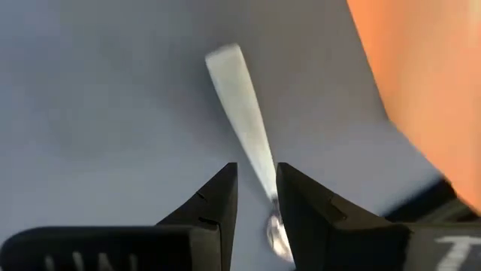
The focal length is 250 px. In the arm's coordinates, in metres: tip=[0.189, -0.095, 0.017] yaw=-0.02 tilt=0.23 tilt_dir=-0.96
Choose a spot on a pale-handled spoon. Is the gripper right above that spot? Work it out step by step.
Pale-handled spoon: pixel (242, 113)
Spot straight below the gripper: (253, 150)
Gap right in the image ≈ -0.005 m
Gap up in the image ≈ 0.022 m
Image right, in the arm's axes = (cos(yaw), sin(yaw)) = (cos(-0.02), sin(-0.02)) = (1.000, -0.020)
Image up, in the arm's axes = (-sin(yaw), cos(yaw)) = (0.020, 1.000)
Move = gap right · image right + gap up · image up = -0.005 · (1.000, -0.020) + 0.022 · (0.020, 1.000) = (-0.005, 0.022) m
Target = tip + move = (0.189, -0.095) + (-0.005, 0.022) = (0.184, -0.073) m
Distance to move = √((-0.005)² + 0.022²) = 0.023 m
Lined up (within 0.02 m)? 0.023 ≥ 0.02, so no
